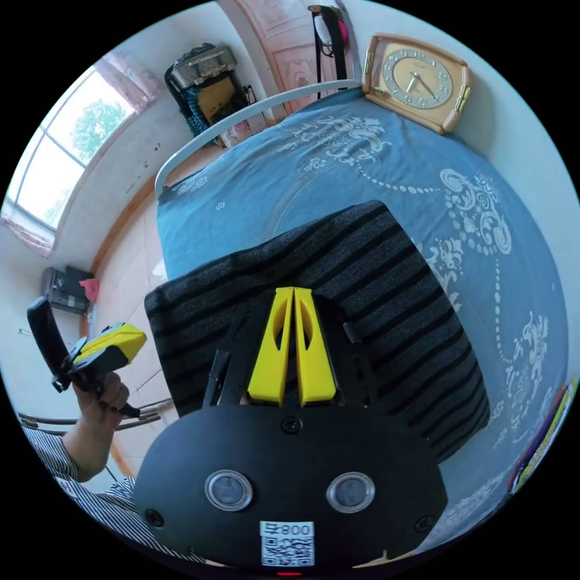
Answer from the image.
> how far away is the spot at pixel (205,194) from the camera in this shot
0.402 m
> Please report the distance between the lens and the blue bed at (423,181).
0.273 m
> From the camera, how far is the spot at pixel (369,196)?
0.295 m
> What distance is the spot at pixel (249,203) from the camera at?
0.356 m
